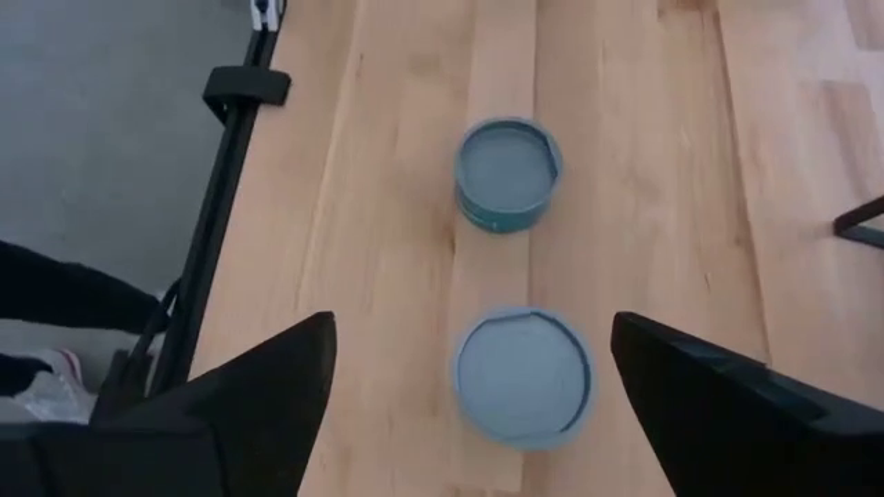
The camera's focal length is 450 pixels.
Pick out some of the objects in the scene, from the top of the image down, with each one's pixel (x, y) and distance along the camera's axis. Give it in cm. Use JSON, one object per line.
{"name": "round teal container", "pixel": [508, 170], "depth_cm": 26.8}
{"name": "round teal container", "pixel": [522, 377], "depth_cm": 20.7}
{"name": "white sneaker", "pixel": [60, 395], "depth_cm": 96.2}

